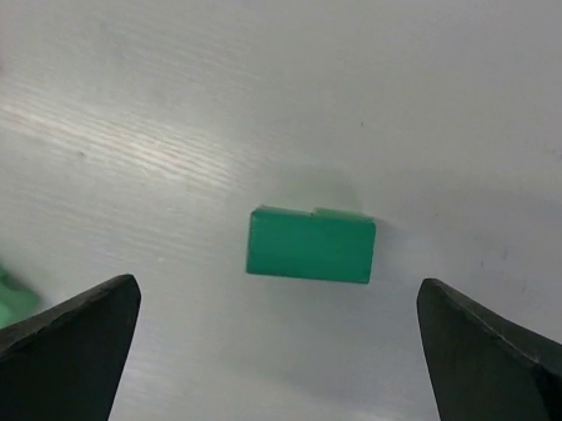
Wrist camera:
Looking through the camera, pixel (x=404, y=123) is about 10.7 in away.
From the viewpoint of this photo, pixel (x=88, y=113) is 10.8 in away.
The camera is separated from pixel (x=428, y=35) by 10.5 in.
From pixel (x=58, y=397) to pixel (x=257, y=354) it is 7.3 in.
The depth of pixel (x=522, y=191) is 10.7 in.
Comparing pixel (x=58, y=397) with pixel (x=257, y=354), the object at greater depth is pixel (x=257, y=354).
